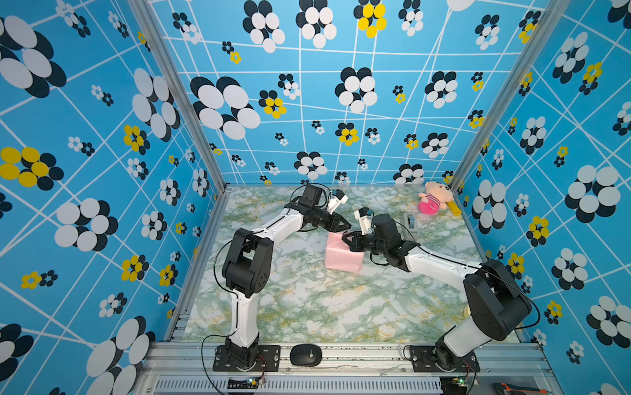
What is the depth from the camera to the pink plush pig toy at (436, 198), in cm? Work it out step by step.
Edges: (420, 197), (452, 199)
Real size ≈ 15.2 cm
Apparent size = √((452 − 420)² + (199 − 197)²) = 32 px
Focal length ≈ 240 px
Distance = focal length × real size / apparent size = 240 × 15.2 / 32 = 114.0 cm
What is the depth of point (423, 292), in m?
0.890
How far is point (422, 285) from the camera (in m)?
0.901
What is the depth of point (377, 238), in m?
0.729
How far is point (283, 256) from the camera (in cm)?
98.5
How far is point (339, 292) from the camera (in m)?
0.891
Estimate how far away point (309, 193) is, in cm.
78.3
